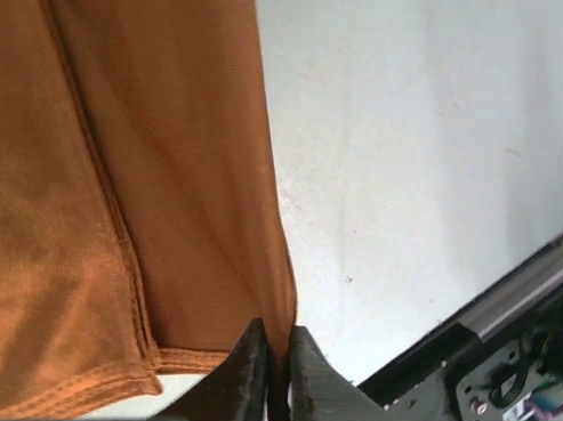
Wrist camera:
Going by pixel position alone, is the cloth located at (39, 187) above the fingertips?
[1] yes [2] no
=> [1] yes
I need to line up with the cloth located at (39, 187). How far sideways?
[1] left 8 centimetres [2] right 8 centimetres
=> [1] left 8 centimetres
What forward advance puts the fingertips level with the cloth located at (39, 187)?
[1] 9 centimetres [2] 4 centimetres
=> [2] 4 centimetres
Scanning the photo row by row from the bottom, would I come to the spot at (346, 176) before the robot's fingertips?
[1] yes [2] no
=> [2] no
